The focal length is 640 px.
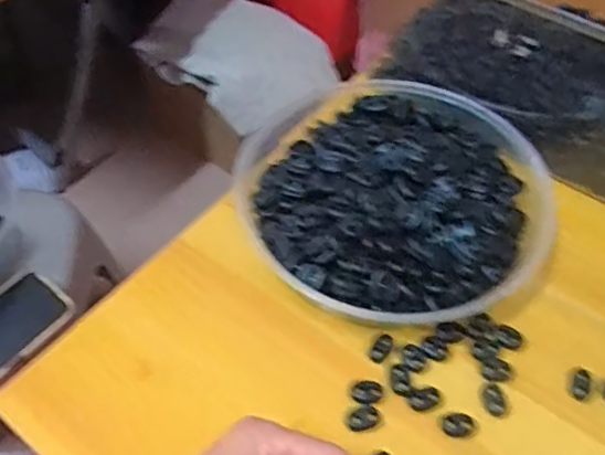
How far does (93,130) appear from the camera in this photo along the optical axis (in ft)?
4.02

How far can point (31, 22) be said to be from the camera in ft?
3.49

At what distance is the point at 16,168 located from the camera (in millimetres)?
1208

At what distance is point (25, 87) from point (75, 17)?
17.3 centimetres

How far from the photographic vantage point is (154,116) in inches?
49.01

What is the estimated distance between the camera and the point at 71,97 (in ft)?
3.86

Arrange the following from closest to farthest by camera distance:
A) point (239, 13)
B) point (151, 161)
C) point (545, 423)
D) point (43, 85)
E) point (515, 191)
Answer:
point (545, 423) < point (515, 191) < point (239, 13) < point (43, 85) < point (151, 161)

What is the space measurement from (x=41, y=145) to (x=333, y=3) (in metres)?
0.60

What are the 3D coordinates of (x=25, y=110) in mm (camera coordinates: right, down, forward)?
(-507, -213, 1168)

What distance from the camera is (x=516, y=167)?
501mm

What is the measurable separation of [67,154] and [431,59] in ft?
2.86

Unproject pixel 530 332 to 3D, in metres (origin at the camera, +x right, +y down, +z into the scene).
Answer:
(0.157, 0.073, 0.439)

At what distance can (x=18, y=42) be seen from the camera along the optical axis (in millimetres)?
1087

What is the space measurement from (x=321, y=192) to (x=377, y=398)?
0.496ft

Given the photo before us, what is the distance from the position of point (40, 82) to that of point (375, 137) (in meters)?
0.86

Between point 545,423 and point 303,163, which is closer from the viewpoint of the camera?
point 545,423

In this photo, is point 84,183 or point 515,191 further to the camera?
point 84,183

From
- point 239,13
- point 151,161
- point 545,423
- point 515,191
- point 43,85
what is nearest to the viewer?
point 545,423

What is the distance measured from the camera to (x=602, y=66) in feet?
1.81

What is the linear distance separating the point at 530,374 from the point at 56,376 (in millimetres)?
313

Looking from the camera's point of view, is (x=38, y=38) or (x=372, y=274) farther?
(x=38, y=38)

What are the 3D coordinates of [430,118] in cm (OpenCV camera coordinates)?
(10.7, -9.1, 53.3)

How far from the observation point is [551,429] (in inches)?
15.64
